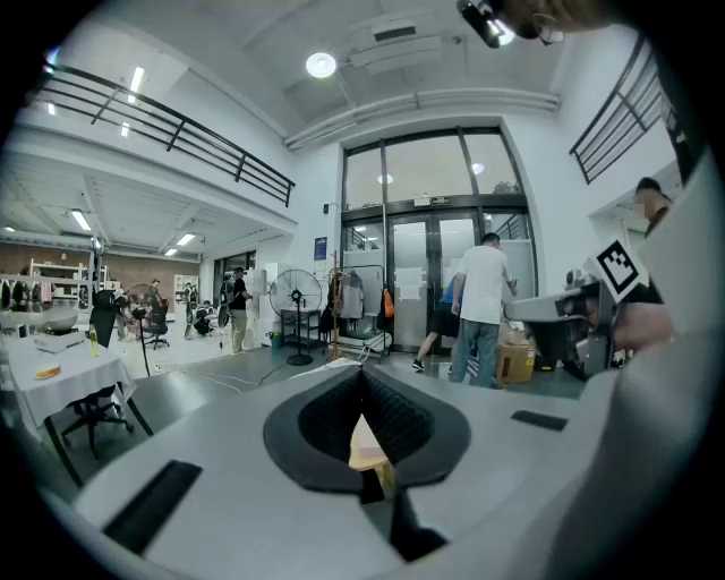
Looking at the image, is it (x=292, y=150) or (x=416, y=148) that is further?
(x=292, y=150)

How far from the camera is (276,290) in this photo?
2.936m

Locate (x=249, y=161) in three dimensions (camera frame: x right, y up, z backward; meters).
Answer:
(-2.221, 2.469, -2.625)

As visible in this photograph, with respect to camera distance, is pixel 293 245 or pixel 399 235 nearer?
pixel 399 235

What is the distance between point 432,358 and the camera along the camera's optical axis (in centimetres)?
262.1

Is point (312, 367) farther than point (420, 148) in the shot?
No

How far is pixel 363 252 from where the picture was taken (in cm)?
339.0

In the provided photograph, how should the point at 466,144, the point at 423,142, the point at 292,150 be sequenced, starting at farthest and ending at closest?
the point at 292,150 → the point at 423,142 → the point at 466,144

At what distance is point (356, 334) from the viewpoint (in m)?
3.494

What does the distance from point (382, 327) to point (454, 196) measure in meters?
2.692

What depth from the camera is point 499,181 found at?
2.412 m

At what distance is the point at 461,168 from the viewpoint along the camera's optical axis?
270.7 centimetres

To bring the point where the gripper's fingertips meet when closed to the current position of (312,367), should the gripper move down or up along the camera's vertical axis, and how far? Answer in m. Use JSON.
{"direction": "down", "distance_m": 1.202}

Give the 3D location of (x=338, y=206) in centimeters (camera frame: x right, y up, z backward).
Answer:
(-47.0, 164.8, -343.5)

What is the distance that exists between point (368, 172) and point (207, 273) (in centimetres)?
623.5

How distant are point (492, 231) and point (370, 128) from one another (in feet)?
11.153

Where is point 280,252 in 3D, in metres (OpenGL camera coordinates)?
(-1.910, 0.762, -3.825)

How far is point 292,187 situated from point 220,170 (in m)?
1.968

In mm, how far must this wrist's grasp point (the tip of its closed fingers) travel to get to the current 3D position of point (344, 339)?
3194

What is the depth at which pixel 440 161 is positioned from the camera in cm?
287.9

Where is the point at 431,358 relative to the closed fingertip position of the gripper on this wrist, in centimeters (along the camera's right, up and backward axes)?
(119.0, -121.5, -251.1)

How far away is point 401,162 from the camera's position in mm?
3185

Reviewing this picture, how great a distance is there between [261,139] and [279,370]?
4.629 m

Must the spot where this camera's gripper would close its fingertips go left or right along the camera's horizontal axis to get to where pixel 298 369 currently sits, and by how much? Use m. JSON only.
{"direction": "left", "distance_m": 0.898}

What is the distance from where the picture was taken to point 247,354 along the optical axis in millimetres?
2651

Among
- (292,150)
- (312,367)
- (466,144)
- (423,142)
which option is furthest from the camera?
(292,150)

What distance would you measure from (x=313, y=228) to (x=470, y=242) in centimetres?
309.6
